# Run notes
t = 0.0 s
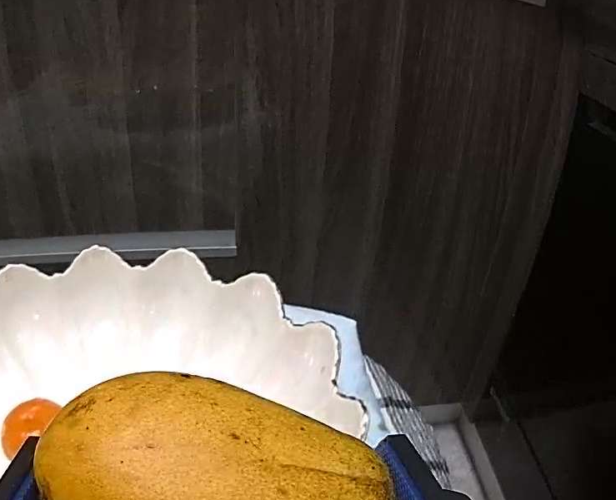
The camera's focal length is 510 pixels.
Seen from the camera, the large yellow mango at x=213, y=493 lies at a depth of 8.0 centimetres.
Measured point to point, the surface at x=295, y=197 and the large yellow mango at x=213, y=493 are 53.6 centimetres apart.
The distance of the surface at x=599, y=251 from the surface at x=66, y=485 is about 59.4 centimetres.
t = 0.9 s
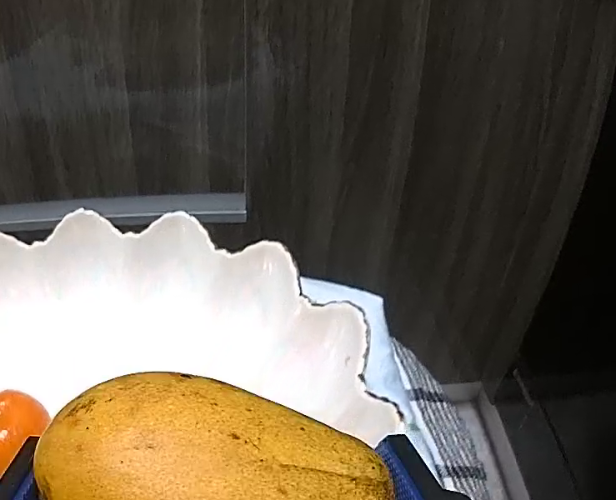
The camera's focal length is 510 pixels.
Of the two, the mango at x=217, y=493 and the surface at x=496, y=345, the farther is the surface at x=496, y=345.
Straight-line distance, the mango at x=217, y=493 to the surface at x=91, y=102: 48.0 centimetres.
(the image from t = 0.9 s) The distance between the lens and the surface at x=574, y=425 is 57.8 centimetres.
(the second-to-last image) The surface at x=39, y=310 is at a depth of 32.0 centimetres.
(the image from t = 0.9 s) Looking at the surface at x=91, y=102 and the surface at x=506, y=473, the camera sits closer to the surface at x=91, y=102.
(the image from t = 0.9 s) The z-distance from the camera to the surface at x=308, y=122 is 52.4 centimetres.
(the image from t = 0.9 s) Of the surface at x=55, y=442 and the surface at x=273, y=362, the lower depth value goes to the surface at x=55, y=442.
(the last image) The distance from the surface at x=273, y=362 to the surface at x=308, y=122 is 32.6 centimetres.
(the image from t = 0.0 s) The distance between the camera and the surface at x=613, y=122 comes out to 48.6 centimetres.
